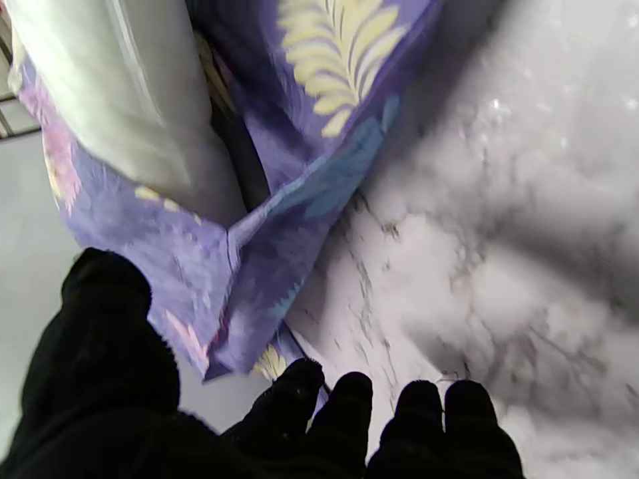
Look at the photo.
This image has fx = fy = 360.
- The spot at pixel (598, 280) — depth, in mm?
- 117 millimetres.
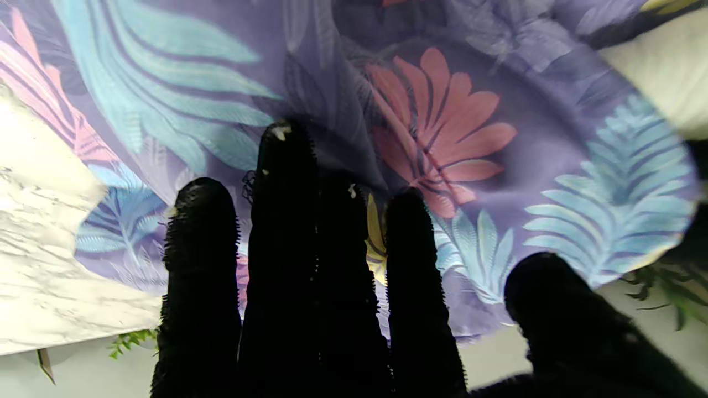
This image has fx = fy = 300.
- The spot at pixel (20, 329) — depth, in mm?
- 351 millimetres.
